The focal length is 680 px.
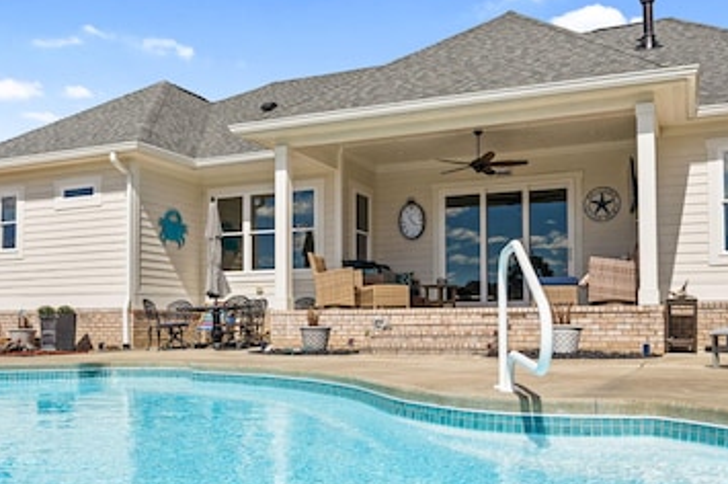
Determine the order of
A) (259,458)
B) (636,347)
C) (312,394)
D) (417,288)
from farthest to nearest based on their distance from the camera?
(417,288) → (636,347) → (312,394) → (259,458)

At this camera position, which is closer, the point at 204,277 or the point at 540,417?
the point at 540,417

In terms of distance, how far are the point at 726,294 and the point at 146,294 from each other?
9.86 meters

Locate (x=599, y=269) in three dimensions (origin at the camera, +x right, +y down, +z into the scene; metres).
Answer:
(3.09, 0.37, 8.90)

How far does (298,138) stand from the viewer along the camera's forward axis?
11.2 metres

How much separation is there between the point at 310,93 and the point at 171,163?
3788 millimetres

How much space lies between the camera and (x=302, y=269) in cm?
1301

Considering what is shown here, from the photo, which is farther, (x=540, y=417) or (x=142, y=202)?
(x=142, y=202)

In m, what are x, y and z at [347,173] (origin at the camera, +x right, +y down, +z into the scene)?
(-0.30, -1.24, 12.79)

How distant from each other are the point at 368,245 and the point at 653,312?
6.18m

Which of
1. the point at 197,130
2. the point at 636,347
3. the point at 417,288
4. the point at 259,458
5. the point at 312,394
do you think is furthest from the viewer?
the point at 197,130

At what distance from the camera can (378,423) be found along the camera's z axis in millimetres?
5544

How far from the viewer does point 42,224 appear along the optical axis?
13.7 m

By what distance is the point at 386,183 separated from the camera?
13811 mm

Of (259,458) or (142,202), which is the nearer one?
(259,458)

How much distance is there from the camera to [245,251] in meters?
13.6

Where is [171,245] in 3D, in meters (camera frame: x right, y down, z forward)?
(-3.78, 0.09, 13.54)

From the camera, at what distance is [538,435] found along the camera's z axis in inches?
182

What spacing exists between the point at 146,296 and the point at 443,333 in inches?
238

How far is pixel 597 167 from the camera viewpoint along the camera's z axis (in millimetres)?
12261

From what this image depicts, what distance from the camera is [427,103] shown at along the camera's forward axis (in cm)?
996

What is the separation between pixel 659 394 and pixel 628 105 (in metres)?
5.40

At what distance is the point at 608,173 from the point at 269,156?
6065 mm
